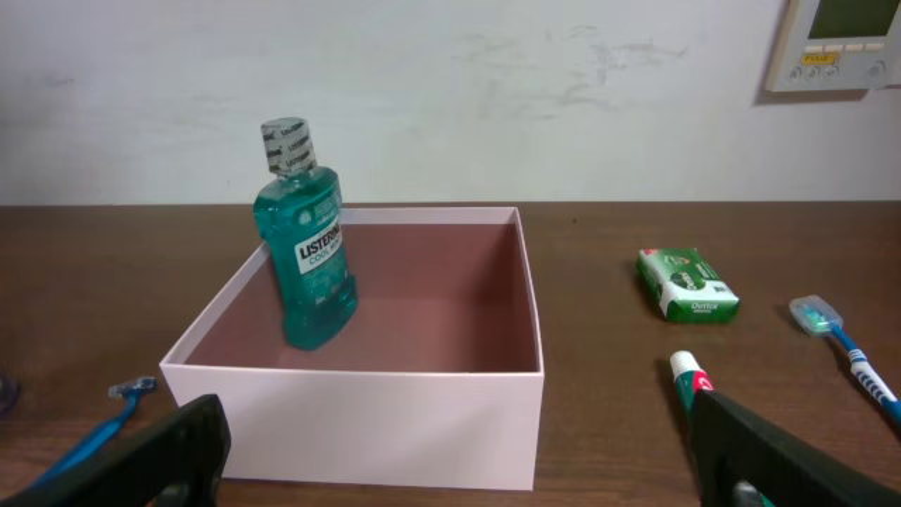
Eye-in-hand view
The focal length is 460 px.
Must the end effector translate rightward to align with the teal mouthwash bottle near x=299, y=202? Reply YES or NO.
NO
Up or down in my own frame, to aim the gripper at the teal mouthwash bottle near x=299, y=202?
Down
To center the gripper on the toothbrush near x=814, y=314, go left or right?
Right
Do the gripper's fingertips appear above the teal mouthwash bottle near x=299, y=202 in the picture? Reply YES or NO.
NO
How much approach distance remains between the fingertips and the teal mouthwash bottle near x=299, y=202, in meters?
About 0.23 m
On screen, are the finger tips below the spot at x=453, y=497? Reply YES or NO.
NO
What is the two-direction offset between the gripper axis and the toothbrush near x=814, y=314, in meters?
0.30 m right, 0.13 m down
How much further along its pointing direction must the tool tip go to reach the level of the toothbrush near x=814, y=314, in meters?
About 0.25 m
